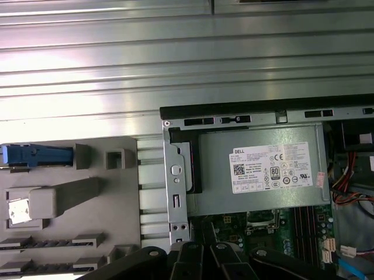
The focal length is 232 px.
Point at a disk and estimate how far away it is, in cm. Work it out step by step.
Pixel: (36, 154)
Edges: (37, 144), (37, 166)
Apparent size = 166 - 144 = 22 px
Physical size ≈ 2.4 cm
Depth = focal length * physical size / apparent size = 232 * 2.4 / 22 = 25.3 cm
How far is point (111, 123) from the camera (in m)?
0.38
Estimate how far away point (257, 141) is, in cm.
21.9
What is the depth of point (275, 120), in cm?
21.1
